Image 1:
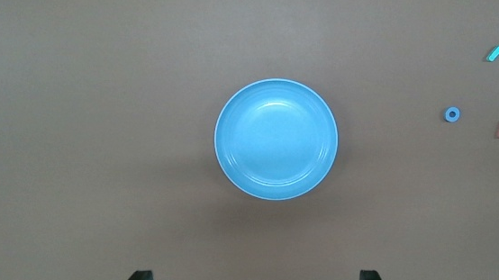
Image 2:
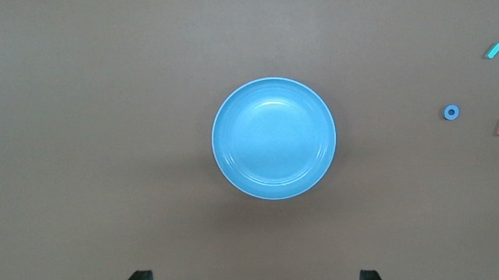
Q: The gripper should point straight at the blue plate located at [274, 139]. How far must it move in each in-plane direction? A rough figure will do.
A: 0 centimeters to the right and 4 centimeters up to line up with the blue plate located at [274, 139].
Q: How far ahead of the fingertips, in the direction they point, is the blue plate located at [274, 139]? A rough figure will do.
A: Roughly 41 centimeters ahead of the tips.
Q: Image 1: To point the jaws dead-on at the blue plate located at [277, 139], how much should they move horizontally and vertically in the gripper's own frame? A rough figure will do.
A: You'd go 1 centimeter to the right and 4 centimeters up.
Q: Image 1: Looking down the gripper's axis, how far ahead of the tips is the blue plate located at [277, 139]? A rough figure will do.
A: 42 centimeters more.
